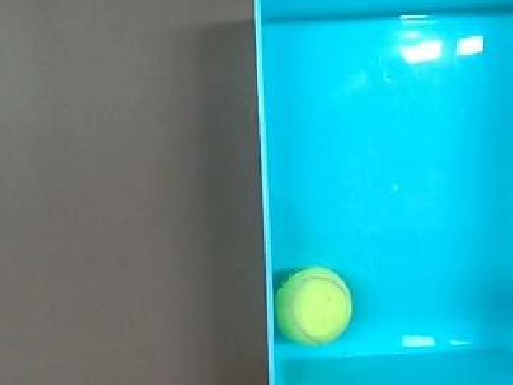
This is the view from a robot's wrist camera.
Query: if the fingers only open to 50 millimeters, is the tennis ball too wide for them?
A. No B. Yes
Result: B. Yes
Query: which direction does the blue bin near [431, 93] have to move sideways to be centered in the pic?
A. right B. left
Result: B. left
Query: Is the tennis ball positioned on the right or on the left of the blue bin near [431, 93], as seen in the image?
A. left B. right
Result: A. left
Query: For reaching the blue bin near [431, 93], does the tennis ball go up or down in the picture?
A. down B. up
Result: B. up
